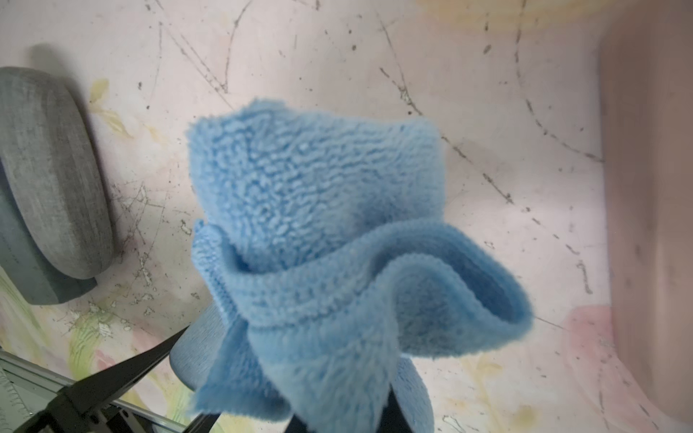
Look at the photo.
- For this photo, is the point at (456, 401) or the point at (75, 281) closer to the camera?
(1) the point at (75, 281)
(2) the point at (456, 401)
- (2) the point at (456, 401)
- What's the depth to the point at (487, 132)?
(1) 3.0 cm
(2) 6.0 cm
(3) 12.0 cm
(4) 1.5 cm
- (3) 12.0 cm
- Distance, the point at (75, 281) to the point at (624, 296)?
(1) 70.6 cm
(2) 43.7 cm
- (2) 43.7 cm
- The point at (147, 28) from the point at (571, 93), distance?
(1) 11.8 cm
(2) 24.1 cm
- (2) 24.1 cm
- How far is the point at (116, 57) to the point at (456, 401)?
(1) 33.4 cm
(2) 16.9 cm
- (1) 33.4 cm
